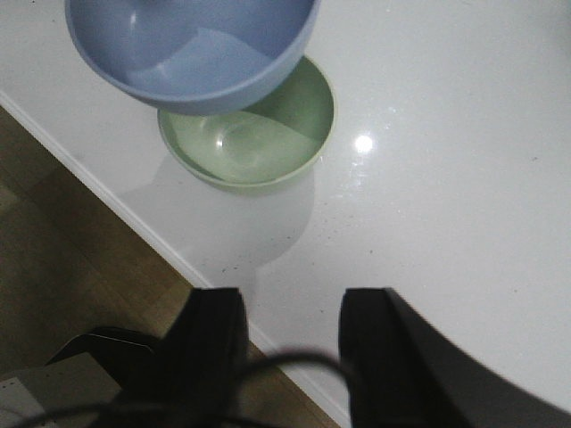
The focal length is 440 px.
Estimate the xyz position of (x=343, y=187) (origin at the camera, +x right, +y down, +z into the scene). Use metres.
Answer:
(0.052, -0.013, 0.370)

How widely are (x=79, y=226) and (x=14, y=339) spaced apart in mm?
305

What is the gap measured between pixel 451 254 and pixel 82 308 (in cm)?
98.5

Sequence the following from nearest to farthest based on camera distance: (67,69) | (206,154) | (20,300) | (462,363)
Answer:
(462,363)
(206,154)
(67,69)
(20,300)

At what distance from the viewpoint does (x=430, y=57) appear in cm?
42.9

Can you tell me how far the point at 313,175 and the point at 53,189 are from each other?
1059 millimetres

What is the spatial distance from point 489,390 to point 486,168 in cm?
34.4

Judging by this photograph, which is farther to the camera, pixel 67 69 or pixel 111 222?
pixel 111 222

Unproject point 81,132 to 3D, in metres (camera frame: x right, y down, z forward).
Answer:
(-0.176, -0.062, 0.388)

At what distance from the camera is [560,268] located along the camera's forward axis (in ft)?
1.131

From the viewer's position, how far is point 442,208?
0.364 m

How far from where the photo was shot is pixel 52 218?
1.177 meters

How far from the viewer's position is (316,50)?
430mm

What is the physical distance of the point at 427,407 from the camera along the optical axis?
0.075m

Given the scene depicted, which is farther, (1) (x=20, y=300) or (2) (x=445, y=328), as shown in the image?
(1) (x=20, y=300)

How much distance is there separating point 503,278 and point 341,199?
138 millimetres

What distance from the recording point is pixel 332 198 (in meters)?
0.366

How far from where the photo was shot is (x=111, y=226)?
116.7 cm

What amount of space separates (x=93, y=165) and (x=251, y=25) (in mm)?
187

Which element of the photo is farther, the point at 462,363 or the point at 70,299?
the point at 70,299

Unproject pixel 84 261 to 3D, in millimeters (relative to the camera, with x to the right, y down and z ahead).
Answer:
(-506, 148, 1129)

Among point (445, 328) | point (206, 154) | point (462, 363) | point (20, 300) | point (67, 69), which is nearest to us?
point (462, 363)

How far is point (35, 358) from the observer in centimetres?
103.3
